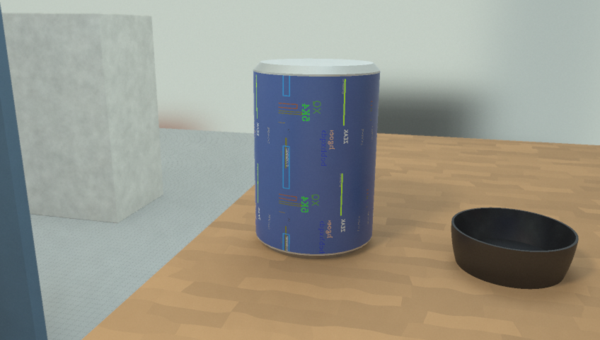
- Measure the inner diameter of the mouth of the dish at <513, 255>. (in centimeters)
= 6.3
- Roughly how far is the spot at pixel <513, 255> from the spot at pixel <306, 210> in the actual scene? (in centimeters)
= 11.0
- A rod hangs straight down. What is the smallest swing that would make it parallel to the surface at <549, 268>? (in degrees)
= 9
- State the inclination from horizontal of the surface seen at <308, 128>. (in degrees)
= 90
